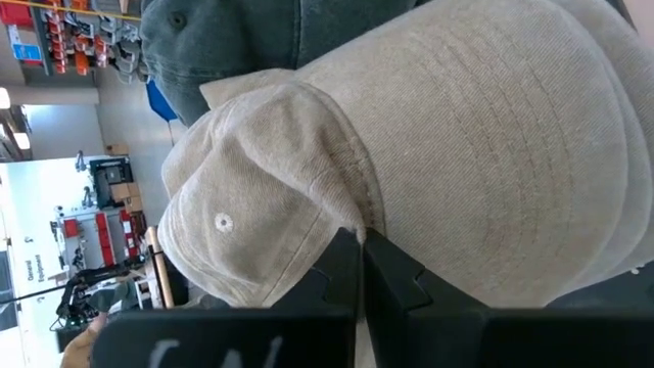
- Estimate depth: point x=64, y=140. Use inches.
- 179.2 in
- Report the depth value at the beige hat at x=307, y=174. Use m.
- 0.114 m
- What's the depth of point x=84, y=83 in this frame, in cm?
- 482.1 cm
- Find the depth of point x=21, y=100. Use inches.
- 171.4 in
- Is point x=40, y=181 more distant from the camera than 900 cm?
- no
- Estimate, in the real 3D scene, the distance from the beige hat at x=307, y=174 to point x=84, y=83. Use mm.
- 6121 mm
